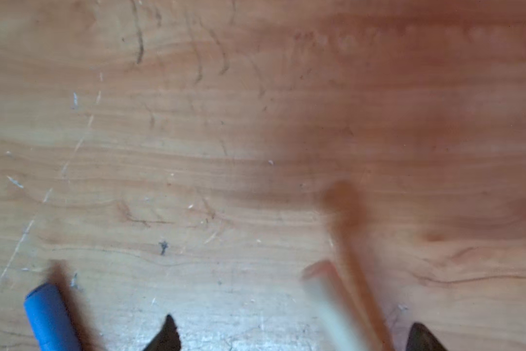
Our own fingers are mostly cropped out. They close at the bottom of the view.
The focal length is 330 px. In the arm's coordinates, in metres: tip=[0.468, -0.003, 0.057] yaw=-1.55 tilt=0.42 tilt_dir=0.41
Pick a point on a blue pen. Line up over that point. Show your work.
Blue pen: pixel (45, 307)
Going straight down, the gripper lands at: (304, 281)
Offset right in the picture ≈ -0.110 m
Offset up in the picture ≈ -0.013 m
Picture right, in the arm's axes = (cos(yaw), sin(yaw)) = (cos(-1.55), sin(-1.55)) = (0.021, -1.000)
Picture up, in the arm's axes = (-sin(yaw), cos(yaw)) = (1.000, 0.021)
Move = offset right × picture right + offset up × picture up = -0.110 × (0.021, -1.000) + (-0.013) × (1.000, 0.021) = (-0.015, 0.110) m
Target = tip + move = (0.468, -0.003) + (-0.015, 0.110) = (0.453, 0.107) m
Length of the move = √((-0.015)² + 0.110²) = 0.111 m
Lined up before moving (within 0.02 m)? 0.111 ≥ 0.02, so no
